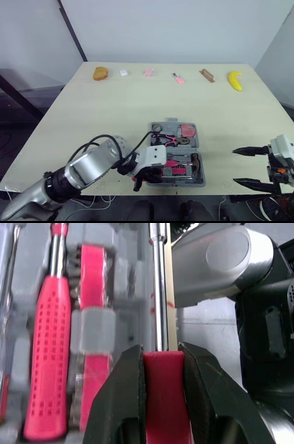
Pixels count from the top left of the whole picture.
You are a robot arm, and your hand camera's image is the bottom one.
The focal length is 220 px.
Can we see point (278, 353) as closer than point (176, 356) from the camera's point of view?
No

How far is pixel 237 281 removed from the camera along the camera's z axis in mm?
283

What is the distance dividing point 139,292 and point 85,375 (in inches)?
2.69

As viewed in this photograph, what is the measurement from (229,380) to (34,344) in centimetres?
11.6

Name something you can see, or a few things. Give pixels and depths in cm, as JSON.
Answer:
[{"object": "hammer", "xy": [46, 362], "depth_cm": 13.1}]

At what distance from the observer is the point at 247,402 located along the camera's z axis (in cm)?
6.3

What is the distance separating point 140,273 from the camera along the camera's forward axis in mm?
161

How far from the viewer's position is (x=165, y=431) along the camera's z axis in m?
0.082

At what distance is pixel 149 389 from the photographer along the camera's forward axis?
0.279ft

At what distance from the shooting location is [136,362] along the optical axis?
0.080 m

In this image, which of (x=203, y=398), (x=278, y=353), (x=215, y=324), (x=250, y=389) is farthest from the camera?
(x=215, y=324)

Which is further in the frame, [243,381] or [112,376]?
[243,381]

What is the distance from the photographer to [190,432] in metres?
0.082

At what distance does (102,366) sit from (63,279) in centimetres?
6.3

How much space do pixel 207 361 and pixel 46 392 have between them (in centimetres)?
9.9

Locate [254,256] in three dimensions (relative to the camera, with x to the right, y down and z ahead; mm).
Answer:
(136, -97, 275)

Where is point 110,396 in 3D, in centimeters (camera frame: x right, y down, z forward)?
(-1.1, 1.9, 6.5)

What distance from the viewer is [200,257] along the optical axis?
298 millimetres
